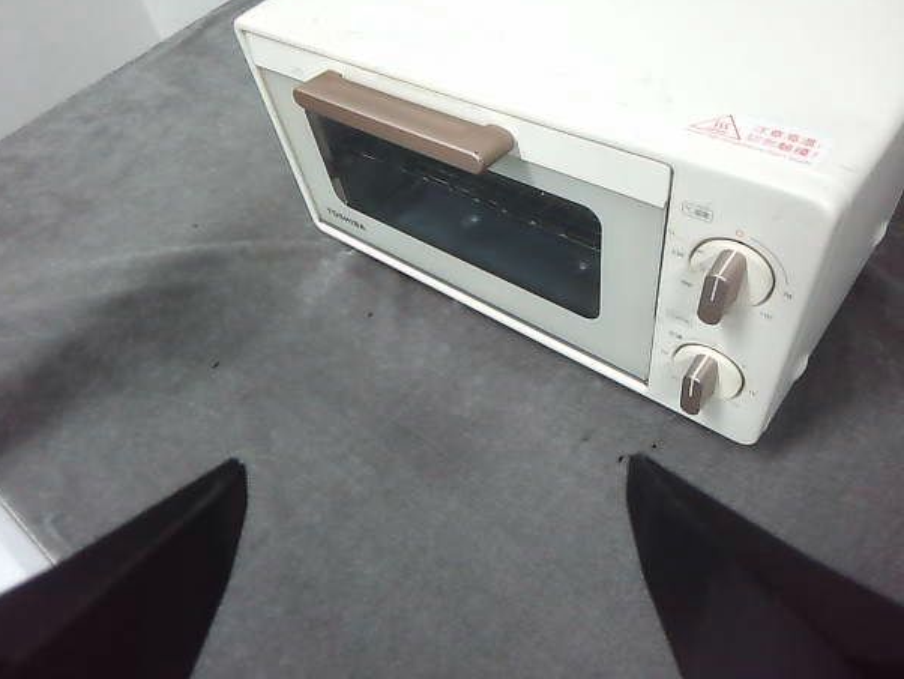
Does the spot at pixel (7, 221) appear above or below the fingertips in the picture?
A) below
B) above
B) above
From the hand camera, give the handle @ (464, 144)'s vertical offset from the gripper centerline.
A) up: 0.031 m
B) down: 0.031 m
A) up: 0.031 m
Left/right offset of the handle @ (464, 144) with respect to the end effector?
right: 0.014 m
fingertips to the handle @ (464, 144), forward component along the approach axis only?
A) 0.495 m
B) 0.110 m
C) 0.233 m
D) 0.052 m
C) 0.233 m
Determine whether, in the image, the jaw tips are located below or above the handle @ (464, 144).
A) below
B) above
A) below
